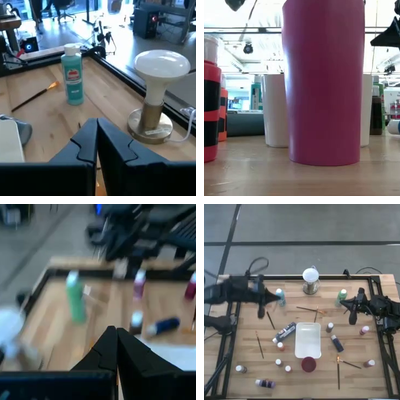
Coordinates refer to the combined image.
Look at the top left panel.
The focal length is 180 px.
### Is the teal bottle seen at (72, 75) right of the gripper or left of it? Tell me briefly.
The teal bottle seen at (72, 75)? left.

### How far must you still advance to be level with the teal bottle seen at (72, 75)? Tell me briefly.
33.3 cm ahead.

